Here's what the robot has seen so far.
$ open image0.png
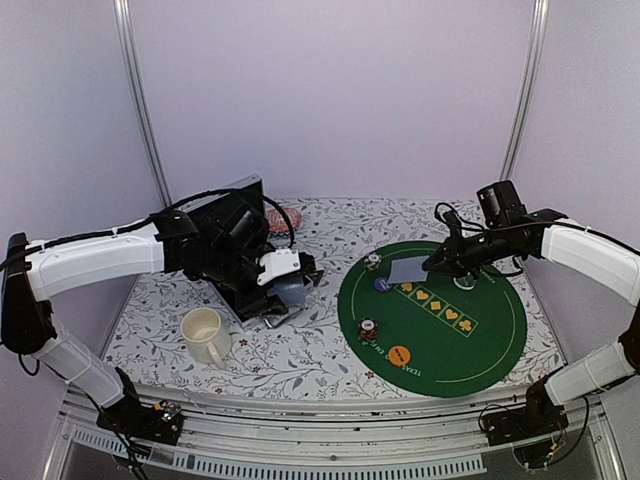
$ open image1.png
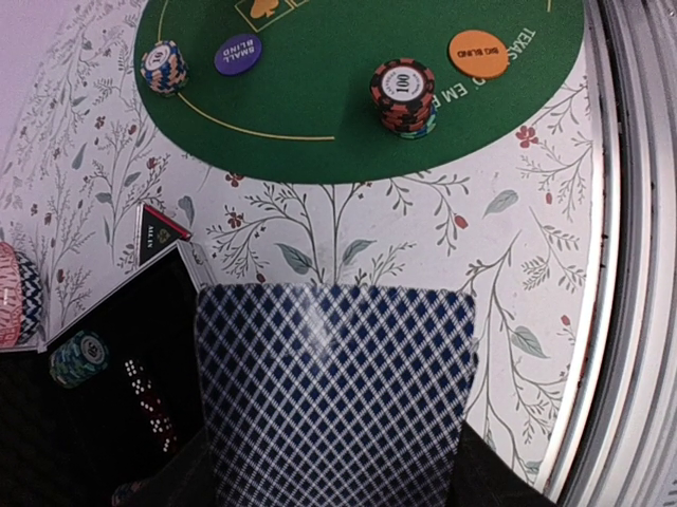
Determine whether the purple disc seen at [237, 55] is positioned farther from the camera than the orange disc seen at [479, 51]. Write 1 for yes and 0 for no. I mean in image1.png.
1
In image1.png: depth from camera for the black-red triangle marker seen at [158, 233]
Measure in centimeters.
28 centimetres
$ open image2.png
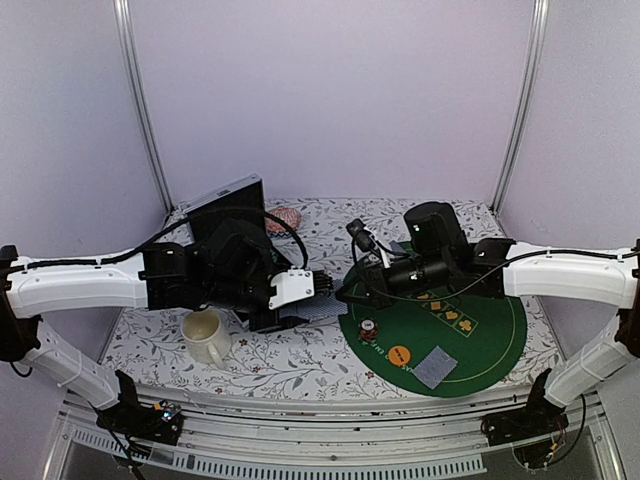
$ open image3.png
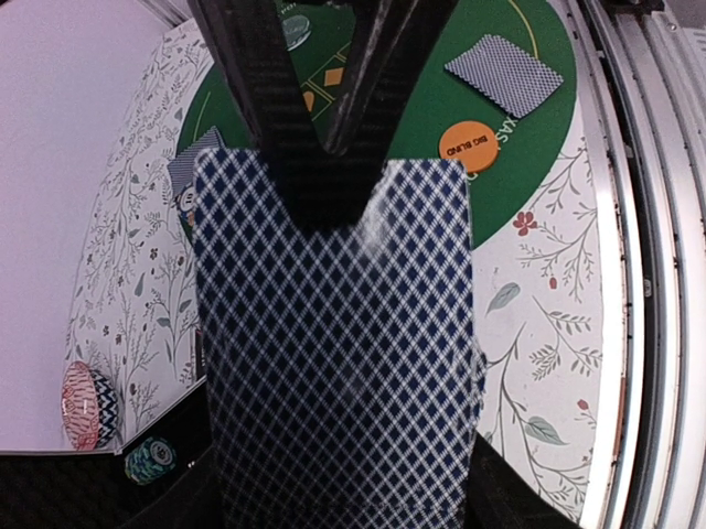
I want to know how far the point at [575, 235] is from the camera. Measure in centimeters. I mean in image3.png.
24 centimetres
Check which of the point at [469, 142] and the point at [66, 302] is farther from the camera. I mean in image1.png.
the point at [66, 302]
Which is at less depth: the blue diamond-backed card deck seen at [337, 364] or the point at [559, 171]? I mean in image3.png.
the blue diamond-backed card deck seen at [337, 364]
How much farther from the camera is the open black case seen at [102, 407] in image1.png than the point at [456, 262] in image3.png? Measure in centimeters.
18 centimetres
